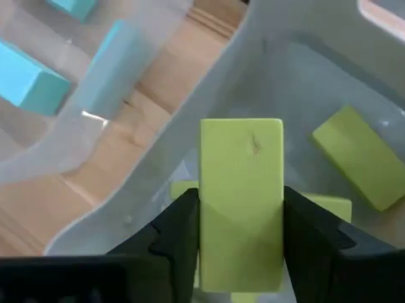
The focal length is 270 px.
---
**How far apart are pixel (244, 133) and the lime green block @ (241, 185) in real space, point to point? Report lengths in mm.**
18 mm.

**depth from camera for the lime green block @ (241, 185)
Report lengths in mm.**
93 mm.

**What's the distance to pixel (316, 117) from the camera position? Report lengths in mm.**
177 mm.

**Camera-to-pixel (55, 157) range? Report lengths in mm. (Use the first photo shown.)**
207 mm.

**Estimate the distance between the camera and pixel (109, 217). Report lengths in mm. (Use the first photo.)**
152 mm.

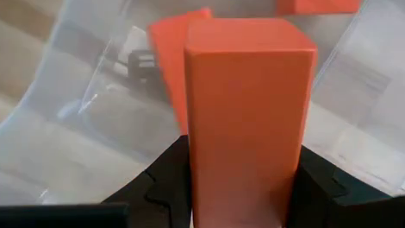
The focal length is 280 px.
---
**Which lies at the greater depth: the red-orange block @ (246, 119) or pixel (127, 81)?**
Pixel (127, 81).

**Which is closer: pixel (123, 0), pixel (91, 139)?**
Pixel (123, 0).

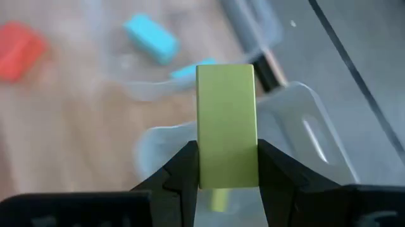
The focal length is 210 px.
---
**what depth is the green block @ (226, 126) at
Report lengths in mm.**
98 mm.

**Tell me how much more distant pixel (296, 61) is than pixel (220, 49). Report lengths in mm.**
974 mm.

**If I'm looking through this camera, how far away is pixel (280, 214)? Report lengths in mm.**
71 mm.

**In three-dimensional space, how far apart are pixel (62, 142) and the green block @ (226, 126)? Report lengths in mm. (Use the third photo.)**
228 mm.

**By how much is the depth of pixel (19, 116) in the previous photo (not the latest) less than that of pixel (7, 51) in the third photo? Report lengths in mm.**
45 mm.

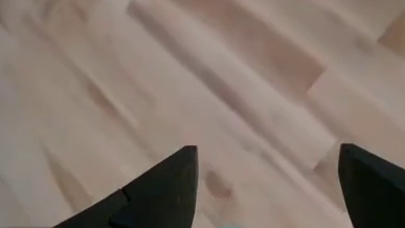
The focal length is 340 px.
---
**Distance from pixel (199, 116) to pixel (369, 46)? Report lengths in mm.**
176 mm.

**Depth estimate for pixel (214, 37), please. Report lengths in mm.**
350 mm.

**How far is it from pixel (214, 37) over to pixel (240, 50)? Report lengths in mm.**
33 mm.

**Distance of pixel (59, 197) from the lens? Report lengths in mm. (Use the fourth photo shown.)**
418 mm.

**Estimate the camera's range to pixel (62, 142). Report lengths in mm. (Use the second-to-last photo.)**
237 mm.

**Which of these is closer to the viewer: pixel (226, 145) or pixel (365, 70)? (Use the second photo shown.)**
Pixel (226, 145).

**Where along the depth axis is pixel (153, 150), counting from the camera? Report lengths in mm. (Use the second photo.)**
190 mm.

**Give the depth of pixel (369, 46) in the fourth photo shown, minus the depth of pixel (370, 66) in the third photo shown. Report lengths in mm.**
-1129 mm.

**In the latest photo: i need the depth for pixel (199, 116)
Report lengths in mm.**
349 mm.

